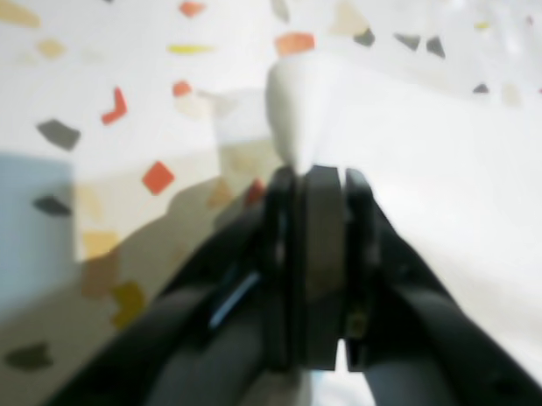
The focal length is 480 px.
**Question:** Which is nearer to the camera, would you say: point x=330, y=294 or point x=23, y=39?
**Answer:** Point x=330, y=294.

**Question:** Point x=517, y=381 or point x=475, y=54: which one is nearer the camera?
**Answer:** Point x=517, y=381.

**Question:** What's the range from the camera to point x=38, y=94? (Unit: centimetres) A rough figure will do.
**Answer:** About 13 cm.

